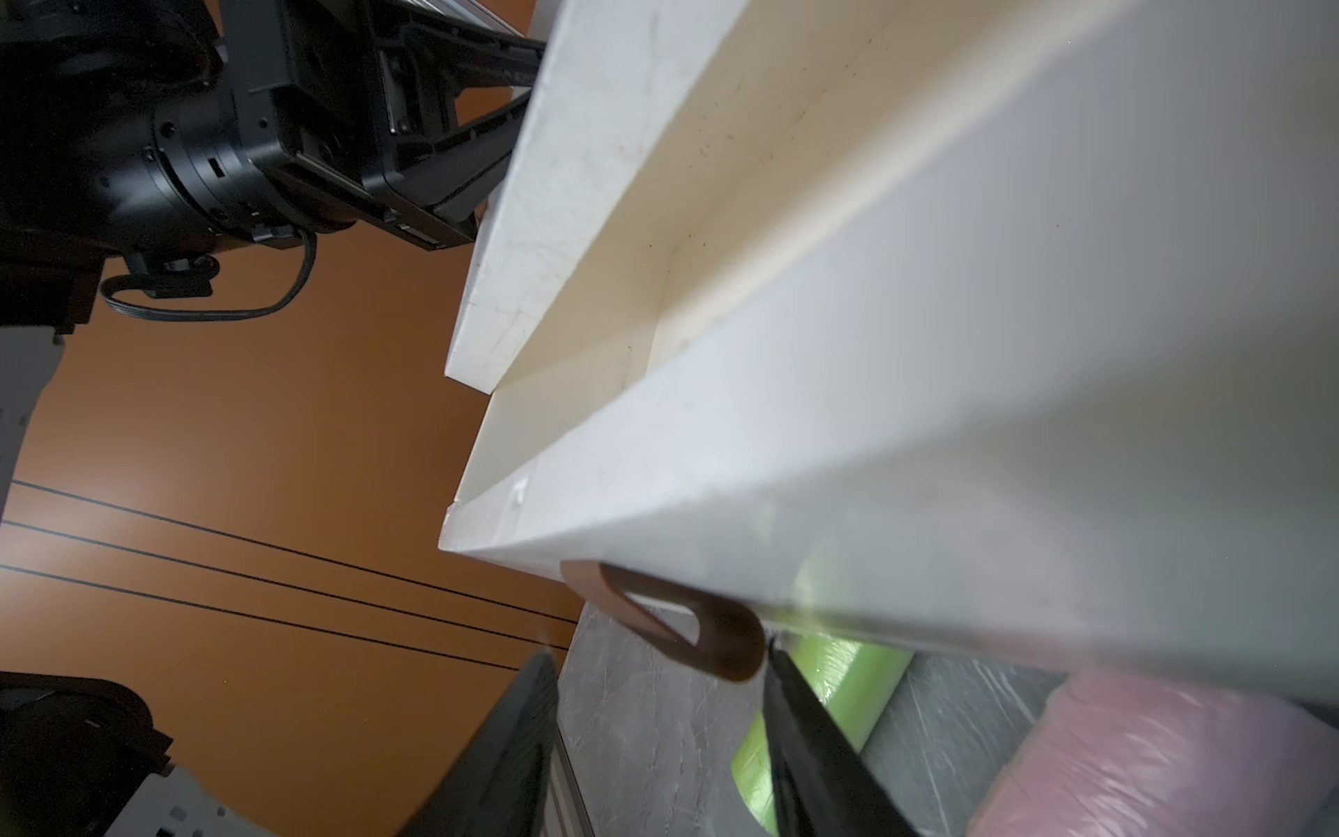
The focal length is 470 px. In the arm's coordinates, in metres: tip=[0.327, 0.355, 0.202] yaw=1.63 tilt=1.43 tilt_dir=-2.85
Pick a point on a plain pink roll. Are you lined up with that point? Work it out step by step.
Plain pink roll: pixel (1146, 757)
Where the gripper would land if lowered straight down: (1052, 781)
Error right in the picture ≈ 0.026 m
Error up in the picture ≈ 0.000 m
Picture right, in the arm's axes = (cos(yaw), sin(yaw)) = (cos(1.63), sin(1.63)) = (-0.059, 0.998)
Picture up, in the arm's axes = (-sin(yaw), cos(yaw)) = (-0.998, -0.059)
Move = error right × picture right + error up × picture up = 0.026 × (-0.059, 0.998) + 0.000 × (-0.998, -0.059) = (-0.002, 0.026) m
Target = tip + move = (0.327, 0.355) + (-0.002, 0.026) = (0.325, 0.381) m
Length of the move = √((-0.002)² + 0.026²) = 0.026 m
Lined up (within 0.02 m)? 0.026 ≥ 0.02, so no
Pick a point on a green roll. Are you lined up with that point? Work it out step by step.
Green roll: pixel (853, 672)
Where the gripper would land if lowered straight down: (1052, 781)
Error right in the picture ≈ -0.064 m
Error up in the picture ≈ 0.050 m
Picture right, in the arm's axes = (cos(yaw), sin(yaw)) = (cos(1.63), sin(1.63)) = (-0.059, 0.998)
Picture up, in the arm's axes = (-sin(yaw), cos(yaw)) = (-0.998, -0.059)
Move = error right × picture right + error up × picture up = -0.064 × (-0.059, 0.998) + 0.050 × (-0.998, -0.059) = (-0.046, -0.067) m
Target = tip + move = (0.327, 0.355) + (-0.046, -0.067) = (0.281, 0.288) m
Length of the move = √((-0.046)² + (-0.067)²) = 0.081 m
Lined up (within 0.02 m)? 0.081 ≥ 0.02, so no
